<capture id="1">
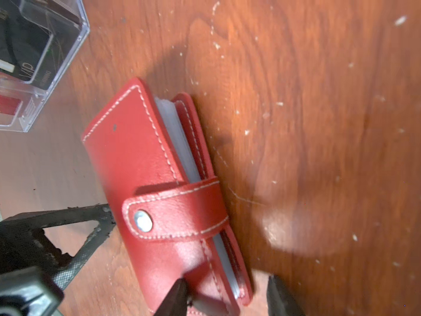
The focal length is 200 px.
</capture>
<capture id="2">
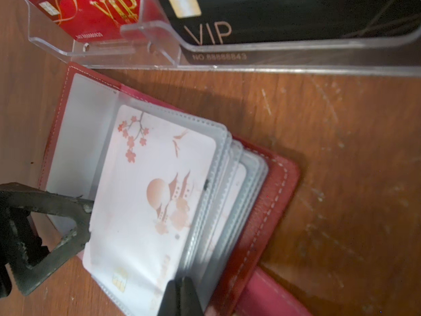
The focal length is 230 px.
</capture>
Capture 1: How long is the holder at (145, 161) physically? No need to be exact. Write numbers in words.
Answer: Ten centimetres.
